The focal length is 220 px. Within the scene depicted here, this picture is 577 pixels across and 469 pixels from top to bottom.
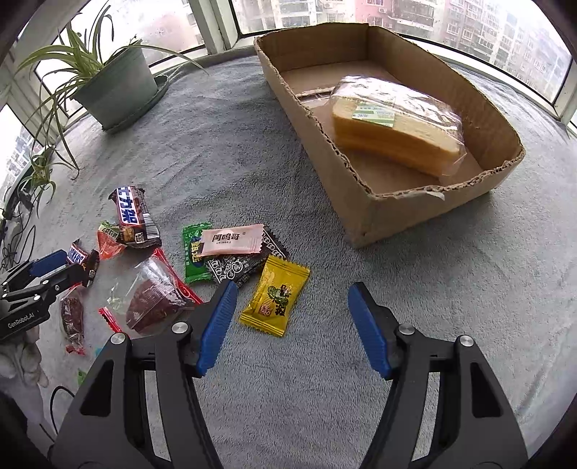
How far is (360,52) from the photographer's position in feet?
0.738

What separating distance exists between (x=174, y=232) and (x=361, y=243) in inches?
5.56

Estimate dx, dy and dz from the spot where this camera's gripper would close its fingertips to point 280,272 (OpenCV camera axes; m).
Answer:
(-0.007, -0.009, 0.004)

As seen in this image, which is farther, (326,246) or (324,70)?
(324,70)

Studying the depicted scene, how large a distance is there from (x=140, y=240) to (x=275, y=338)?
13.0 cm

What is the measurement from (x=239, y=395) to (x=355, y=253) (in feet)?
0.393

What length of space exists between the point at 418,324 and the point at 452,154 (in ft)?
0.371

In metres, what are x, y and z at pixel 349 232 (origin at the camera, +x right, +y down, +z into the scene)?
(0.037, 0.003, 0.133)

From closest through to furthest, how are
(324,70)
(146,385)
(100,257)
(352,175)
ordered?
(352,175)
(146,385)
(100,257)
(324,70)

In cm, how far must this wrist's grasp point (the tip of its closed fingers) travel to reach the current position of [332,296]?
2.5

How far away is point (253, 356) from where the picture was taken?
119mm

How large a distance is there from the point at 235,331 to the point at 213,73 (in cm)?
36.0

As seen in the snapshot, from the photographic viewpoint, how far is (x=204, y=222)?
163 mm

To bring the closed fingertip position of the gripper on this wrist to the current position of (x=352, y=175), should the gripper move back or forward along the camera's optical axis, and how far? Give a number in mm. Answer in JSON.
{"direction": "back", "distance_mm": 41}

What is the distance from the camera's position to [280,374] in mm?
113

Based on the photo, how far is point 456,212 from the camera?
5.44 inches

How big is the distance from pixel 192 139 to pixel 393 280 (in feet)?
0.746

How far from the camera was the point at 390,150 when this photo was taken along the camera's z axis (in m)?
0.141

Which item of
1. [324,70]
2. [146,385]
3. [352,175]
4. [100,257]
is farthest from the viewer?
[324,70]

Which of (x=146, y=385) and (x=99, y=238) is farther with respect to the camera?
(x=99, y=238)

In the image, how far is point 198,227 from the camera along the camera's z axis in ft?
0.526

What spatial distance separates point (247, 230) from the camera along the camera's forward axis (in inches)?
5.72

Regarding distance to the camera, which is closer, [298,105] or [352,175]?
[352,175]

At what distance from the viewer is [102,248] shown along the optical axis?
5.63 inches

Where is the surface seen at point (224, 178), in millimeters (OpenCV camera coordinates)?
(-55, -41, 177)

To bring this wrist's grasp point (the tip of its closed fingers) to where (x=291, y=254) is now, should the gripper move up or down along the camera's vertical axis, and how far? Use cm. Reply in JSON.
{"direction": "up", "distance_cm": 1.9}

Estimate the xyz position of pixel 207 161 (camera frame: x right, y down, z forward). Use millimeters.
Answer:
(-76, -61, 189)
